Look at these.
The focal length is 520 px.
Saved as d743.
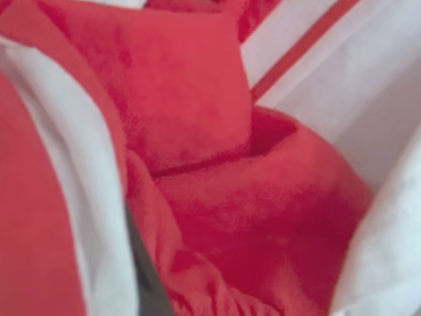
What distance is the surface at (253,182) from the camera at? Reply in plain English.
It's about 14.5 centimeters away.
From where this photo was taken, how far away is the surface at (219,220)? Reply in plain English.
Estimated at 14.4 centimeters.
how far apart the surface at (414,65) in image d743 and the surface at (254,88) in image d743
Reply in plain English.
4.1 centimeters or so.
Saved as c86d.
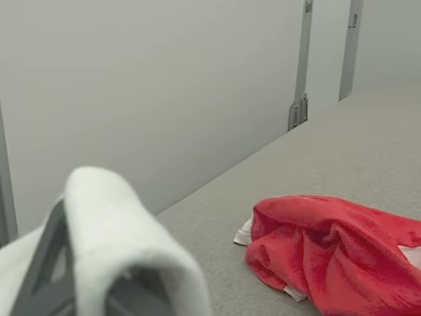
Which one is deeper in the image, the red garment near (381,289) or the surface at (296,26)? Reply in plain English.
Farther: the surface at (296,26)
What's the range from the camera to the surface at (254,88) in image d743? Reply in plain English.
Roughly 15.7 centimeters from the viewpoint.
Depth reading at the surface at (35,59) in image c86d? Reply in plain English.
That's 77.3 centimeters.
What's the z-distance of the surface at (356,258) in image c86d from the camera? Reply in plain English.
46.5 centimeters, roughly.
